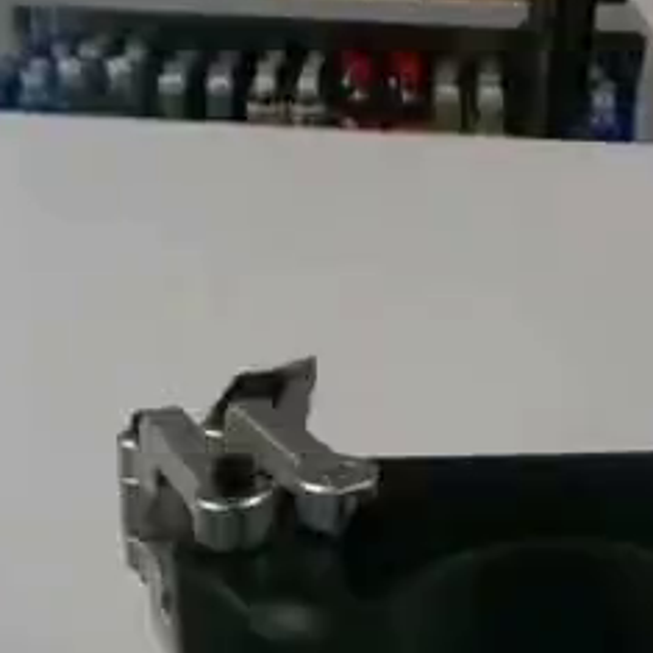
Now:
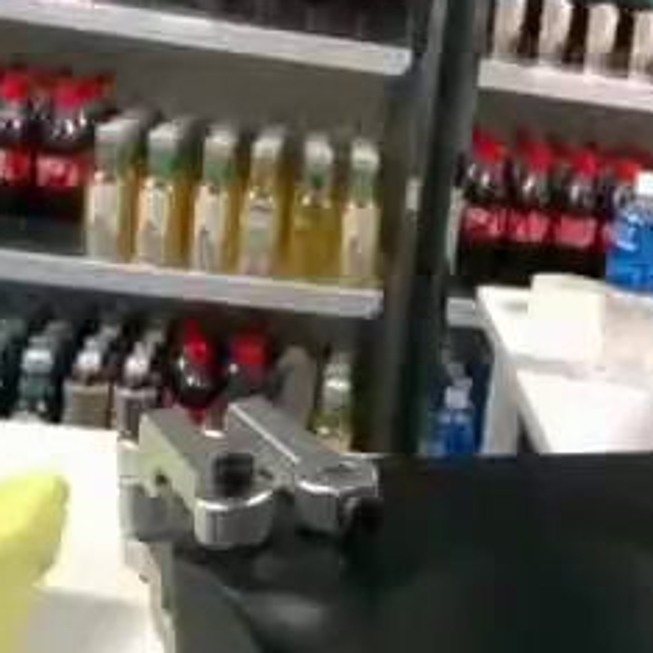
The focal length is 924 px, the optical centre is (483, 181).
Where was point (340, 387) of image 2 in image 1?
[493, 94]
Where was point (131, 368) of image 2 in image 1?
[303, 87]
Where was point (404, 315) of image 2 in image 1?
[552, 24]
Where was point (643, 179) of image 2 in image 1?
out of view
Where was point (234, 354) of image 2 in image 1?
[394, 68]
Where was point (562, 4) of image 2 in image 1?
out of view
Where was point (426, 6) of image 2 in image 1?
out of view
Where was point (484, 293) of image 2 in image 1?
out of view
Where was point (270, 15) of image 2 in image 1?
out of view
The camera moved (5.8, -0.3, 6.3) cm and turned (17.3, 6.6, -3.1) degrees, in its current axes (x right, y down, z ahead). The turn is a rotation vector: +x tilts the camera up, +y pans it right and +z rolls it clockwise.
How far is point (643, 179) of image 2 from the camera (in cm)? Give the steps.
In image 1: out of view, so can't triangulate
Depth by eye ≈ 91.8 cm
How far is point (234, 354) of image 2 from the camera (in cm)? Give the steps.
In image 1: (394, 68)
Lens distortion: small
Corrected for the turn = (394, 68) rotated by (-17.3, -6.6, 3.1) degrees = (282, 342)
Parallax in x = 282 − 234 = 48 px
Pixels from centre = 282 − 483 = -201 px
Depth = (focal length × move right − pixels from centre × move ahead) ÷ parallax = (924 × 5.8 − (-201) × 6.3) ÷ 48 = (5359.2 − (-1266.3)) ÷ 48 = 6625.5 ÷ 48 = 138.0 cm
